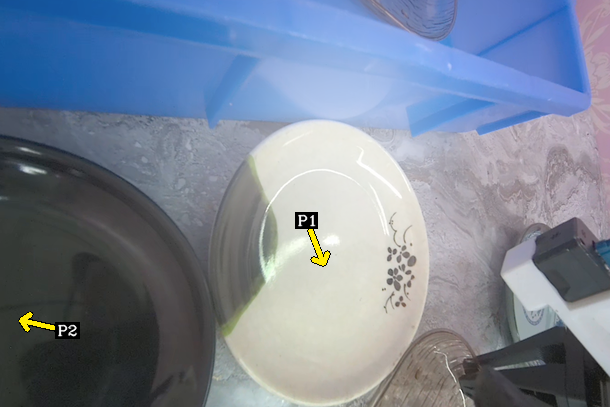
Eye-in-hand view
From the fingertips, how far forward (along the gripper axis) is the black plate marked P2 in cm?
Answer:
About 1.9 centimetres.
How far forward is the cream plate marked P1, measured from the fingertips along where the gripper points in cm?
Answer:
About 9.3 centimetres.
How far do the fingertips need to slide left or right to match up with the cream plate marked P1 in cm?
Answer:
About 0.7 centimetres to the left, I think.
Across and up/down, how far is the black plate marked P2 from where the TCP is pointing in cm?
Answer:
About 11.3 centimetres to the left and 0.6 centimetres up.
